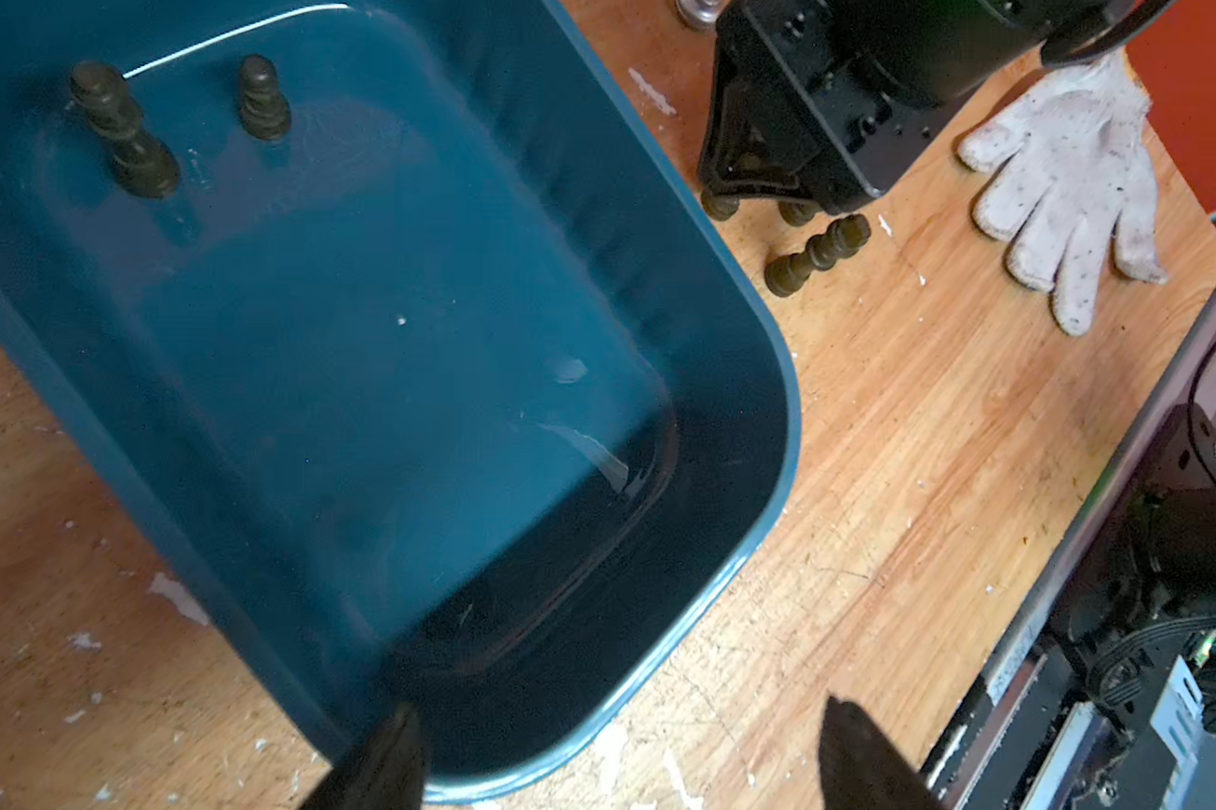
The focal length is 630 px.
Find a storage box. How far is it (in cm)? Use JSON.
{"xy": [560, 155], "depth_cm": 22.8}
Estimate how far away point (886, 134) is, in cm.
18.6
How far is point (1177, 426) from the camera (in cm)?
38.5
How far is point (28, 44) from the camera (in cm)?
17.6
